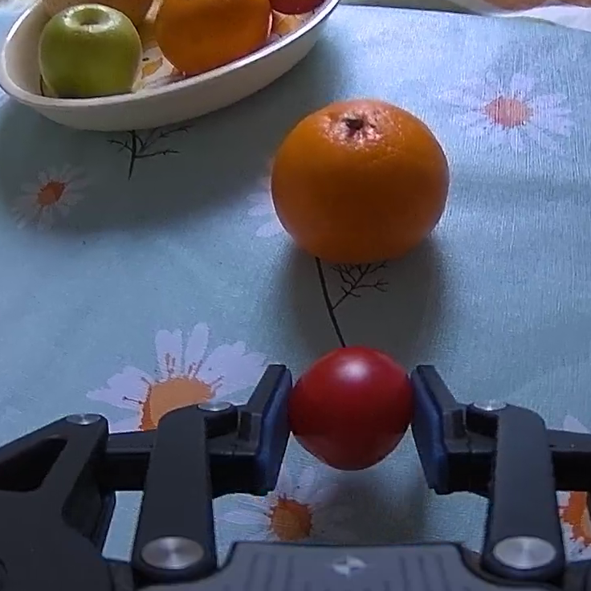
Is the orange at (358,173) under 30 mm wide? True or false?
False
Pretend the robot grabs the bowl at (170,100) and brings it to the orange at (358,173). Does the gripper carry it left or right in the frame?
right
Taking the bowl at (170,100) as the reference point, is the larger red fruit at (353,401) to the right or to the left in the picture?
right
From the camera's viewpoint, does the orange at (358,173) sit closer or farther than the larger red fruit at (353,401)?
farther
